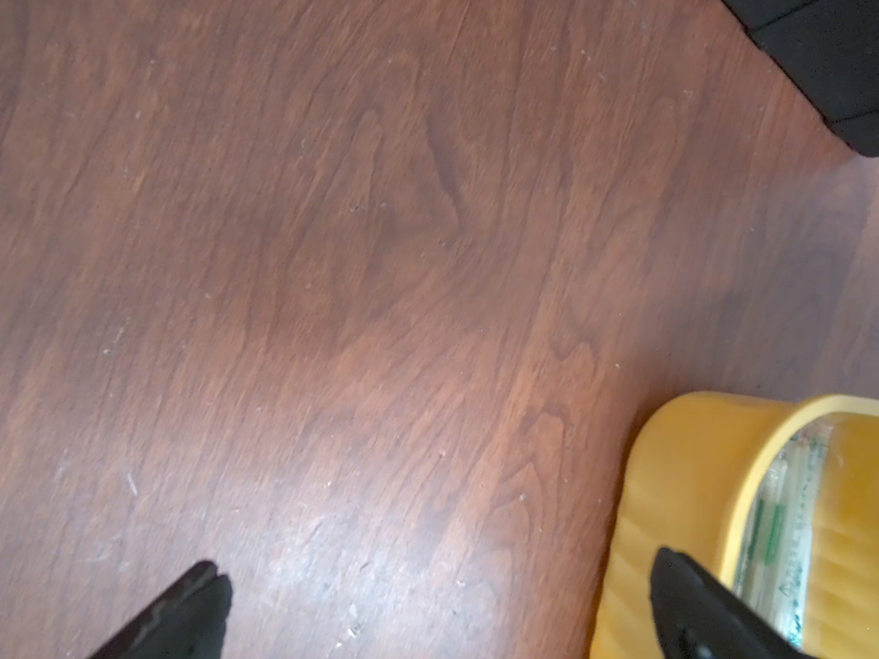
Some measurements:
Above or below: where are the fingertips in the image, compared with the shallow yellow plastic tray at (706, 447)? below
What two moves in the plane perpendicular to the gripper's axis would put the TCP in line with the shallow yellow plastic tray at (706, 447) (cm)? right by 10.0cm, down by 3.4cm
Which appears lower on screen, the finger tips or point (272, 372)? the finger tips
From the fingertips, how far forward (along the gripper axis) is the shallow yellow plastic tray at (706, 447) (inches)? 2.7in
